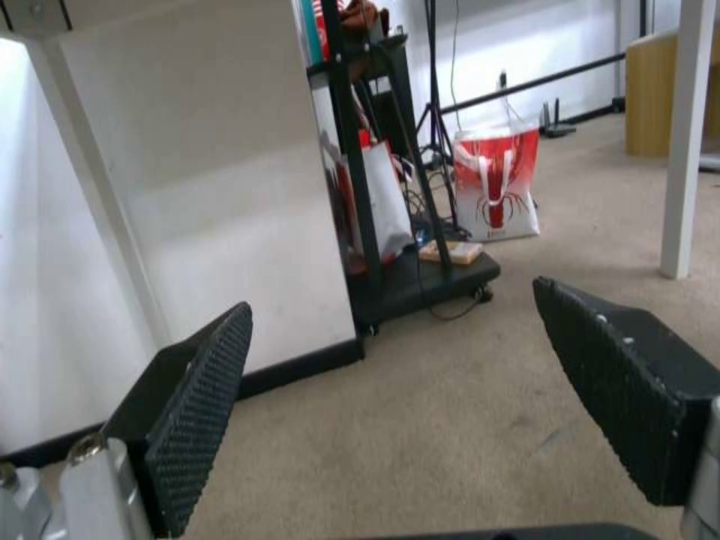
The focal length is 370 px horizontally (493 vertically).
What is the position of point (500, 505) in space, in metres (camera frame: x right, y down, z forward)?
(0.205, 0.250, 0.543)

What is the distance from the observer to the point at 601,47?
115.15 inches

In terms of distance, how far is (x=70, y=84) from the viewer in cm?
67.5

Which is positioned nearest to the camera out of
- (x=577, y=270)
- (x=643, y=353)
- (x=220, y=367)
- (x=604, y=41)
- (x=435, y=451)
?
(x=643, y=353)

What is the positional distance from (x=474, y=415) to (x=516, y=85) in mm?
2679

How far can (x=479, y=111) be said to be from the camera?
290.5cm

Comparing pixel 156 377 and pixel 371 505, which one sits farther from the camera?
pixel 371 505

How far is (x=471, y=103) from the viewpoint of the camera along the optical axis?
8.707ft

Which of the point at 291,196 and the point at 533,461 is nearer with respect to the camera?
the point at 533,461

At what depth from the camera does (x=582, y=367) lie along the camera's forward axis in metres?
0.10

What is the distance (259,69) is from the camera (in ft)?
2.54

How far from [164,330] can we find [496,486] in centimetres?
77.3

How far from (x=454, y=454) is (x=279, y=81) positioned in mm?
664

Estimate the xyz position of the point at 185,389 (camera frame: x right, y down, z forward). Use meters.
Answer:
(-0.041, 0.019, 0.084)

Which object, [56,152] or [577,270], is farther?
[577,270]

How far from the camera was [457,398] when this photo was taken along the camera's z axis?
75.6 cm

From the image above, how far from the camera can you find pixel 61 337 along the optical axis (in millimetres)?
864

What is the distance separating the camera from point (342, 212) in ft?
3.90

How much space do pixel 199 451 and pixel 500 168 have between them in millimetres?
1351

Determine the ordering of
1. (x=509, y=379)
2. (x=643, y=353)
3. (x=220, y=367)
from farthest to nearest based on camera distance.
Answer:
(x=509, y=379) > (x=220, y=367) > (x=643, y=353)

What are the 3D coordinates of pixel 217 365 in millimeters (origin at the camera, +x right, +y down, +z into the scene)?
(-40, 17, 99)

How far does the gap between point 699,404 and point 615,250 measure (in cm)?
125.4

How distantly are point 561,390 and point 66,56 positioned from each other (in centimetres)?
105.7
